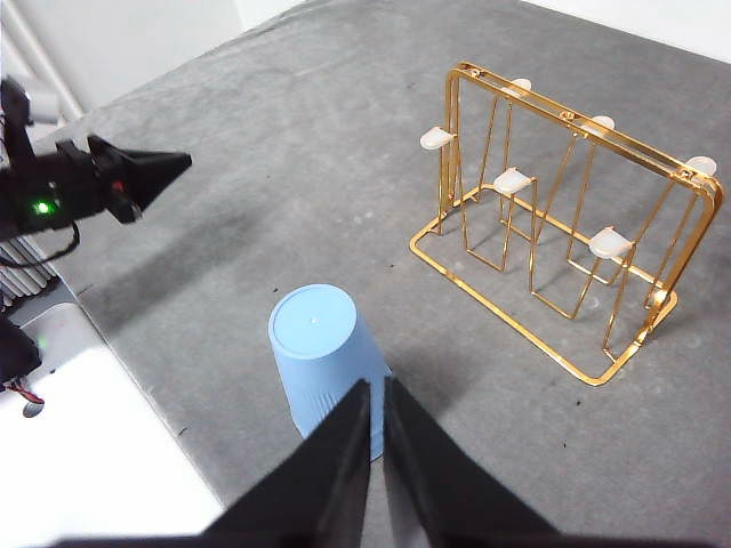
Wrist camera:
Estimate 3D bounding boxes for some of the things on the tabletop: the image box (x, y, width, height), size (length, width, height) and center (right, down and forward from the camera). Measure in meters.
- gold wire cup rack: [410, 62, 313, 324], [0.370, 0.258, 0.172], [0.161, -0.131, 0.492] m

